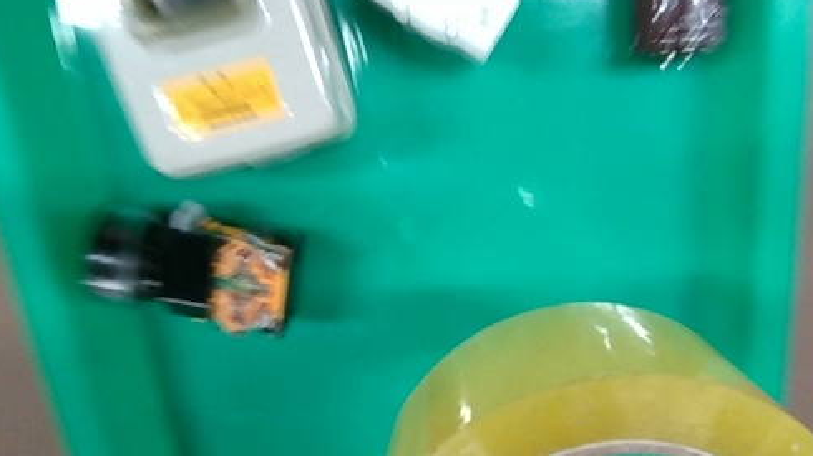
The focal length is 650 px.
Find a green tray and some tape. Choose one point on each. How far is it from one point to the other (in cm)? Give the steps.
Green tray: pixel (566, 169), depth ≈ 23.1 cm
Tape: pixel (563, 385), depth ≈ 12.4 cm
Difference across the image ≈ 6.9 cm
Depth difference = 23.1 − 12.4 = 10.7 cm
Straight-line distance = √(difference across the image² + depth difference²) = √(6.9² + 10.7²) = 12.7 cm
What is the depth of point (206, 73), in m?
0.172
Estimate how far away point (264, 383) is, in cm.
25.7
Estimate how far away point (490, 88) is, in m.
0.221
